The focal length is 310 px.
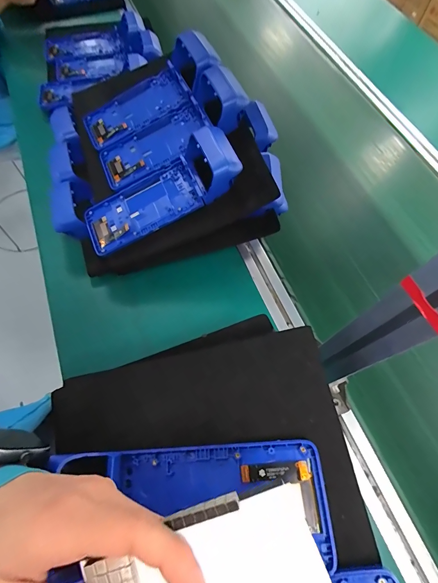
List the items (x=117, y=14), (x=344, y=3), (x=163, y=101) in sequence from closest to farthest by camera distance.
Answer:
(x=163, y=101) < (x=117, y=14) < (x=344, y=3)

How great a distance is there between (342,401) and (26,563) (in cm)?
35.9

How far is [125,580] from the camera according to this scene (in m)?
0.156

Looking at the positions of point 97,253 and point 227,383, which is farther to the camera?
point 97,253

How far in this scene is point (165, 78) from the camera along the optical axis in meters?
0.500

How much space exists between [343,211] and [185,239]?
2.485 ft

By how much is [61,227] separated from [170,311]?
0.203m

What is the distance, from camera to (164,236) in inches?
16.77

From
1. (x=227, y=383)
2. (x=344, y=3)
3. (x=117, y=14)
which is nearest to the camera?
(x=227, y=383)

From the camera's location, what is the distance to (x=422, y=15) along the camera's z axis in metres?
1.364

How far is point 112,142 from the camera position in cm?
48.6

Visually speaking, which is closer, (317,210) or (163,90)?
(163,90)

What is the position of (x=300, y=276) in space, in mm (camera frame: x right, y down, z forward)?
(308, -59, 1164)

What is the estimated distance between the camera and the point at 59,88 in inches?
27.57

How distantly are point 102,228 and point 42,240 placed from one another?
109 mm

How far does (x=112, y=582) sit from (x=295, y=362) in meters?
0.182

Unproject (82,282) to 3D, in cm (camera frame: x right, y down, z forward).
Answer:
(-21.2, -1.4, 47.7)

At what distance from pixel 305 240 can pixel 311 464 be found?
0.945m

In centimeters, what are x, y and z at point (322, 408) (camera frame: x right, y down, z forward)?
(8.2, 9.3, 24.5)

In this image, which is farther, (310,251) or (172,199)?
(310,251)

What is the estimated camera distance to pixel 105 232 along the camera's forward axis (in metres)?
0.446

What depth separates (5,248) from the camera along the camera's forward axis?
153.1 cm

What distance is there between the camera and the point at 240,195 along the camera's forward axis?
0.430m
